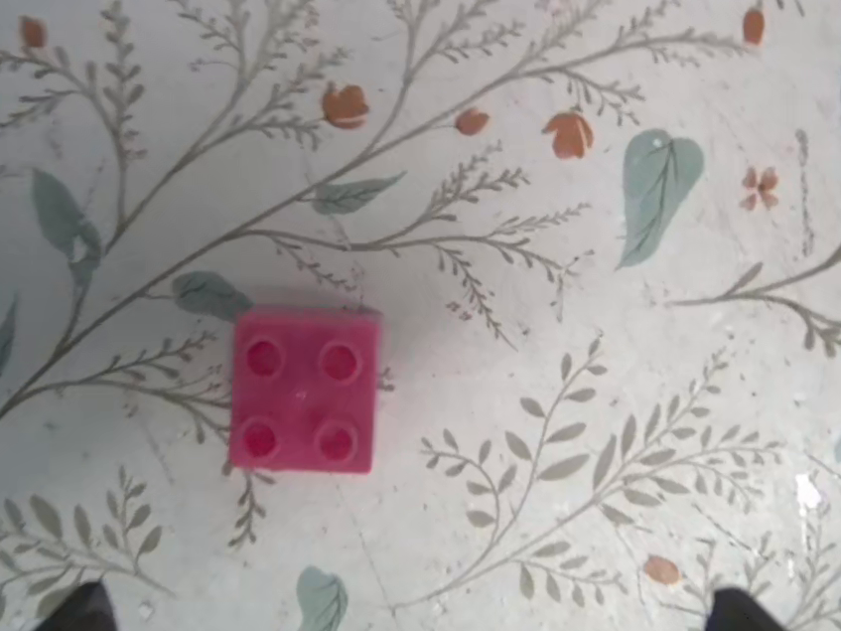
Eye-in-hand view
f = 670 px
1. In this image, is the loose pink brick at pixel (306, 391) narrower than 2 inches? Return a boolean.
True
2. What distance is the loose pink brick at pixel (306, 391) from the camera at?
14.5 centimetres.
